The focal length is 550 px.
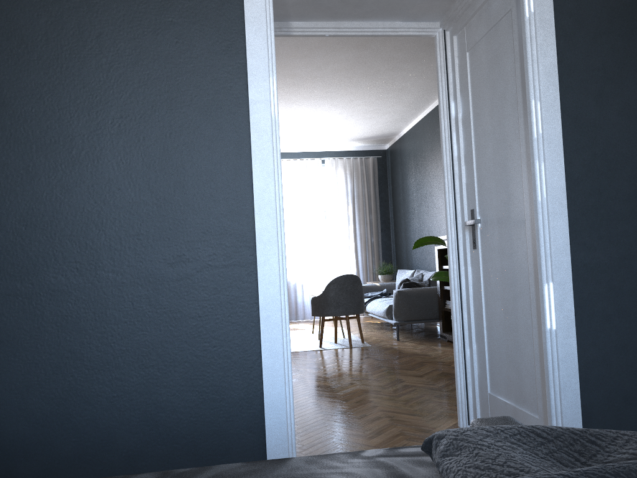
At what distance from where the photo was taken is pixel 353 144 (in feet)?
31.6

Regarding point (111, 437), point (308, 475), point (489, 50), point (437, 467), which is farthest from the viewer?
point (489, 50)

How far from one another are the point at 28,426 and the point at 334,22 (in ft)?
7.81

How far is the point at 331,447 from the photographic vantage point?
2.79 meters

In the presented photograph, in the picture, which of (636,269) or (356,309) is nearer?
(636,269)

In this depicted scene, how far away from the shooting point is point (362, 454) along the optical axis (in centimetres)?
103

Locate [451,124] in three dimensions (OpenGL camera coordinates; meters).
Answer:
(0.73, 0.67, -3.02)

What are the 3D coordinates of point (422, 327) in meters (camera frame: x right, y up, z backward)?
(1.44, -1.09, -7.61)

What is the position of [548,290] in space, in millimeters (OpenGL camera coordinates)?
(867, -163, -2081)

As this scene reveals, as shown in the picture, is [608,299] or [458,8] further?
[458,8]

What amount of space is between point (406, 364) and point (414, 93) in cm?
356

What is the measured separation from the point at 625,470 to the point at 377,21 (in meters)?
2.80

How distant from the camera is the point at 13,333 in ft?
6.06

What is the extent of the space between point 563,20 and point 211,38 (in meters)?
1.35

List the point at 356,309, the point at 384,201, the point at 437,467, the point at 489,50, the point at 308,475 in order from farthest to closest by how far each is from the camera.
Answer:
1. the point at 384,201
2. the point at 356,309
3. the point at 489,50
4. the point at 308,475
5. the point at 437,467

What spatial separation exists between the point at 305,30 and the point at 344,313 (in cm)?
366

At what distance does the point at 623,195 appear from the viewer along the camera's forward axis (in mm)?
2148

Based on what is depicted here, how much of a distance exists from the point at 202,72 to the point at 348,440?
6.42 ft

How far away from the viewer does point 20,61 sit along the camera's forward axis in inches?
74.3

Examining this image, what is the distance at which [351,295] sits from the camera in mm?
6108

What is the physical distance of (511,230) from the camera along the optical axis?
2495 mm

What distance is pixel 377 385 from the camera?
4143mm
